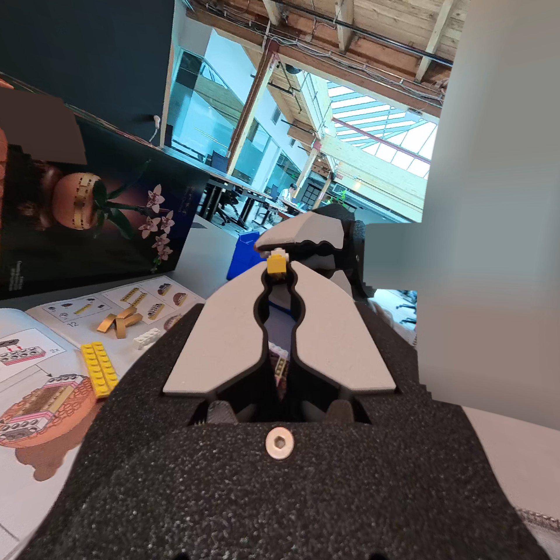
1. Seen from the camera, which is farther off, pixel <67, 190> or pixel <366, 399>? Use a full sentence.
Of the pair pixel <67, 190> and pixel <366, 399>, the one farther out is pixel <67, 190>.
2. How much distance separates the camera from pixel <242, 191>? Use a full sentence.
The z-distance from the camera to pixel <242, 191> is 354.4 cm.
3. Taking pixel <134, 10> as the closer one, how much farther is pixel <211, 41>? Use a full sentence.
Subtracting the depth of pixel <134, 10> from that of pixel <211, 41> gives 379.7 cm.
4. What's the distance to pixel <194, 372> from the camera position? Use a full sentence.
The depth of pixel <194, 372> is 6.9 cm.
5. How long would a straight line from pixel <38, 280> to pixel <134, 10> be? Use a full sentence.
As the crow flies, pixel <38, 280> to pixel <134, 10> is 39.4 cm.
6. Let me know the depth of pixel <38, 280>. Use a full sentence.
The depth of pixel <38, 280> is 25.1 cm.
7. What distance separates pixel <242, 191> from pixel <366, 399>? Use a full sentence.
Pixel <366, 399> lies at a distance from pixel <242, 191> of about 378.9 cm.
